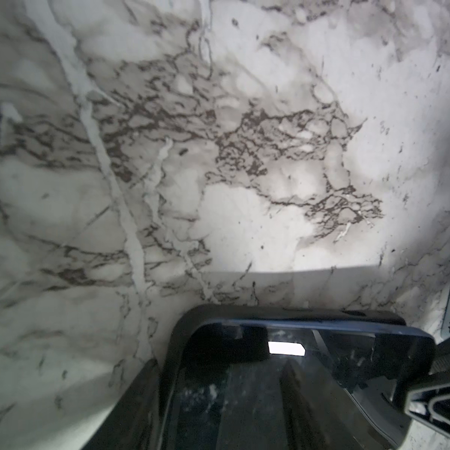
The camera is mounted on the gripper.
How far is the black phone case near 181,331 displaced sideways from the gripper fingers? Best guess: 0.013m to the left.
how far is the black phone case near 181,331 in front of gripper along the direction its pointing Still 0.006m.
